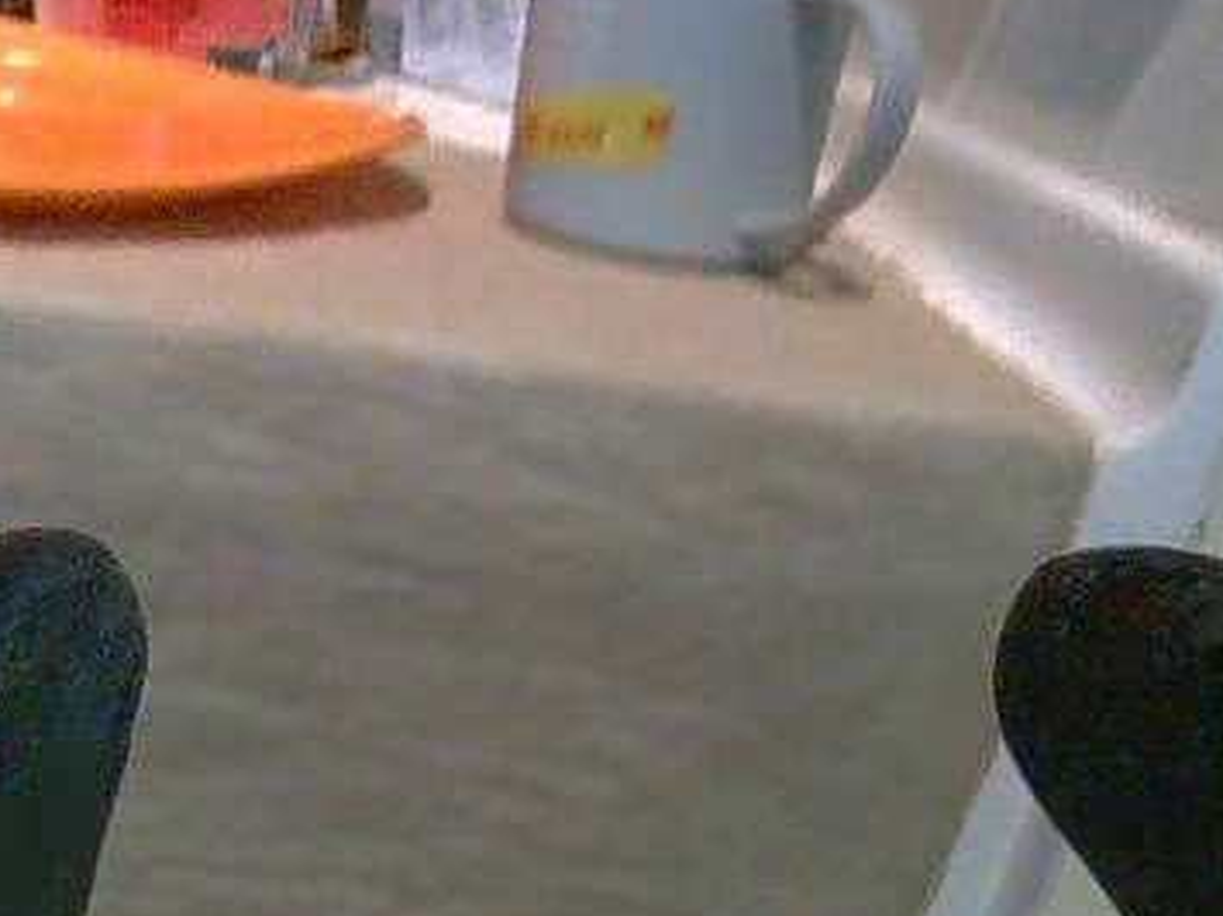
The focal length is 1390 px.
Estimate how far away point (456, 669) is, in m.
0.281
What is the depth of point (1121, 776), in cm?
8.8
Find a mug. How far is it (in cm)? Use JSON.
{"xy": [683, 46], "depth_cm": 31.7}
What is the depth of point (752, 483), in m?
0.262
